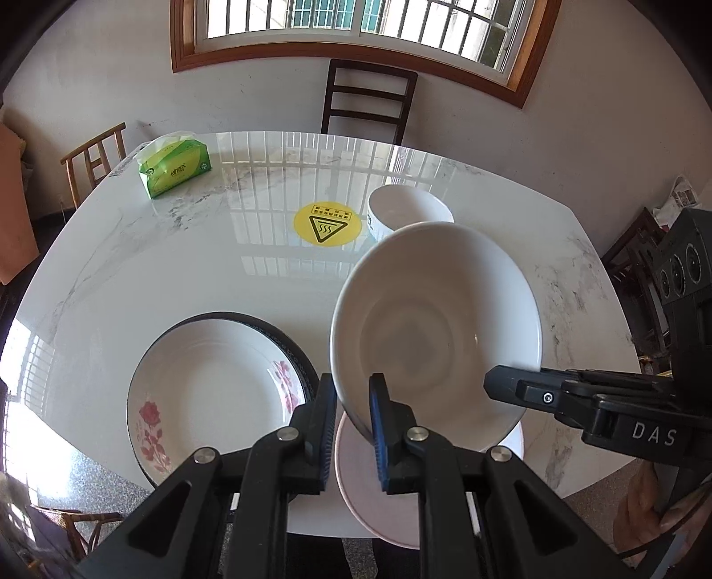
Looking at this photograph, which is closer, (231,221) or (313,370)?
(313,370)

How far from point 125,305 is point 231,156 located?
358mm

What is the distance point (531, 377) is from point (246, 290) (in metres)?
0.285

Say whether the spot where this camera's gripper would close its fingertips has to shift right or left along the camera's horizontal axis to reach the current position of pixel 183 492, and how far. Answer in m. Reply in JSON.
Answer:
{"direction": "left", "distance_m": 0.043}

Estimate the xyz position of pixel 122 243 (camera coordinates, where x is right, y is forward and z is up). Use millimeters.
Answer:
(-361, 307, 102)

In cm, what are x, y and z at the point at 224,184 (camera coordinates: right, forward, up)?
(-21.8, 39.6, 21.2)

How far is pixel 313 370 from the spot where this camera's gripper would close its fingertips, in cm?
10.5

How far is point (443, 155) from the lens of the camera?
1.047 m

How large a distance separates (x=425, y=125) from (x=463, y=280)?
1.119 metres

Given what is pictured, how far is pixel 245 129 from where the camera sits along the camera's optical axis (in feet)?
3.064

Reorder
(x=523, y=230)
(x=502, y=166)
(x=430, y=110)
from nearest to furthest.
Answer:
(x=523, y=230), (x=430, y=110), (x=502, y=166)

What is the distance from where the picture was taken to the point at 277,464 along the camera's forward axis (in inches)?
2.43

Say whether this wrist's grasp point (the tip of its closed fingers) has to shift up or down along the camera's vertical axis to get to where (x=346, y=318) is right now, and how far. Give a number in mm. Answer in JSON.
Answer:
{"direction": "up", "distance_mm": 30}

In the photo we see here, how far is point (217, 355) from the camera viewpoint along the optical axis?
230 millimetres

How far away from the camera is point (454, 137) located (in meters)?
0.963

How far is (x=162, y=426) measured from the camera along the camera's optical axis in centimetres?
18.7

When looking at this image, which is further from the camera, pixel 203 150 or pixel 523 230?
pixel 523 230

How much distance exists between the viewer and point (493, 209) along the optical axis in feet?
1.514

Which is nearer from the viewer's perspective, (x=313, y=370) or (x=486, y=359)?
(x=486, y=359)

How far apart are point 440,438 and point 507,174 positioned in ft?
4.744

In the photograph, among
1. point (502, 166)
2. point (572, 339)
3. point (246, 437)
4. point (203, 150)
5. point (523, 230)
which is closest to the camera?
point (246, 437)

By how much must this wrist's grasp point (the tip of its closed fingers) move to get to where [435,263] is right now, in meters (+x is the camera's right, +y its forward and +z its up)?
(0.045, 0.009, 0.059)

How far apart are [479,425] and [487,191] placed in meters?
0.539

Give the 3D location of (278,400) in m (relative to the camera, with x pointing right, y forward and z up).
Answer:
(-0.063, 0.218, -0.079)

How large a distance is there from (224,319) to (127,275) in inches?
8.20

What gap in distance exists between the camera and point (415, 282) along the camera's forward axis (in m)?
0.145

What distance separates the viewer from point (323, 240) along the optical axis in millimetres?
349
